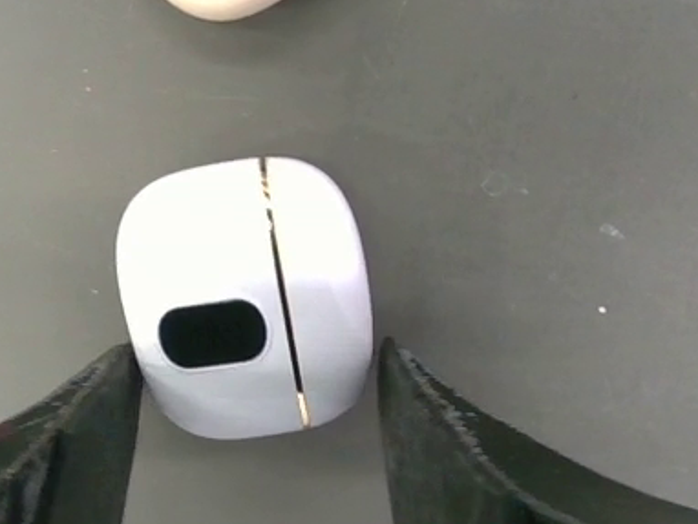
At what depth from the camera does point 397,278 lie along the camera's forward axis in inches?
5.89

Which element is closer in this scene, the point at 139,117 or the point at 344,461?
the point at 139,117

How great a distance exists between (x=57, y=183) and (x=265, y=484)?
0.081m

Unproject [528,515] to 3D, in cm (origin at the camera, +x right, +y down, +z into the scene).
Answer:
(1.7, 2.4, 7.0)

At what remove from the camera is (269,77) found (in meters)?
0.134

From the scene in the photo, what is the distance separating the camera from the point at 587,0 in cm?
13.6

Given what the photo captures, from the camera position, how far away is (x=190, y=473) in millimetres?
159

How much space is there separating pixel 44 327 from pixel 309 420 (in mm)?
59

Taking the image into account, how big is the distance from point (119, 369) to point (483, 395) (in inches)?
3.11

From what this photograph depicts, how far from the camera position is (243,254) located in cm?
12.8

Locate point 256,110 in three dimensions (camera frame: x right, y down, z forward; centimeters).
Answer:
(-1.8, -2.9, 13.6)

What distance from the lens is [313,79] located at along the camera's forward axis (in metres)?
0.135

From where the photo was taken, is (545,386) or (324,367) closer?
(324,367)

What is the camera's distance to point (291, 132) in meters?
0.138

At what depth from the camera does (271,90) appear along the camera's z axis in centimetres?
13.5

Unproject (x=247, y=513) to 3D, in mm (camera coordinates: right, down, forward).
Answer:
(-24, 59, 164)

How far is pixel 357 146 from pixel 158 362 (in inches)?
2.21

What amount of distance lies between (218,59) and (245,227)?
0.106 feet

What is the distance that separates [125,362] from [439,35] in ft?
0.276

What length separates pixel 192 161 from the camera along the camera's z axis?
13.8cm

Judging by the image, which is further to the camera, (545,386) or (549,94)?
(545,386)
